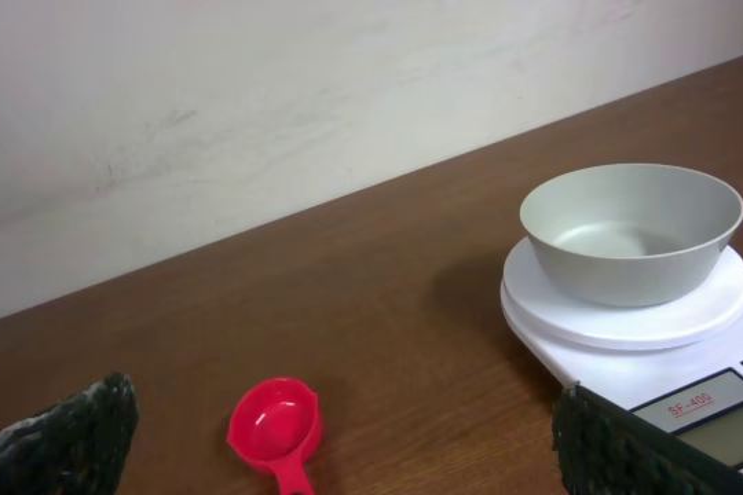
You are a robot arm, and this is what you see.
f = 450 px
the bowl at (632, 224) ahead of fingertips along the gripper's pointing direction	22.7 cm
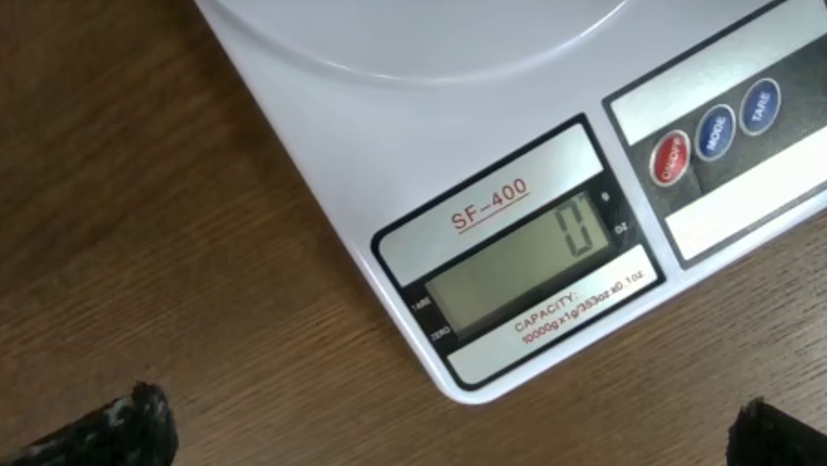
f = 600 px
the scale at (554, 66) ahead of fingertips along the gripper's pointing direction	8.8 cm
